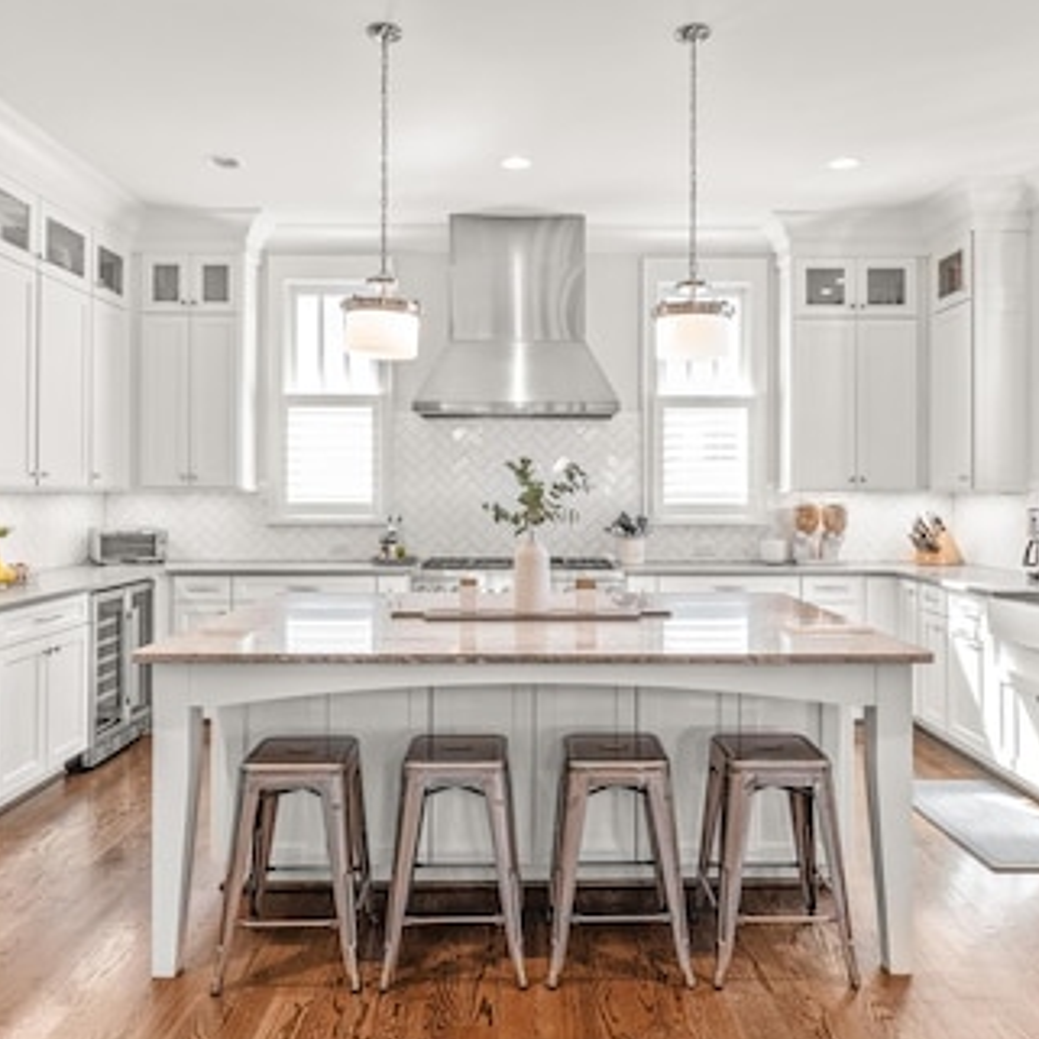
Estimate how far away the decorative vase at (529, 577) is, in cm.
381.1
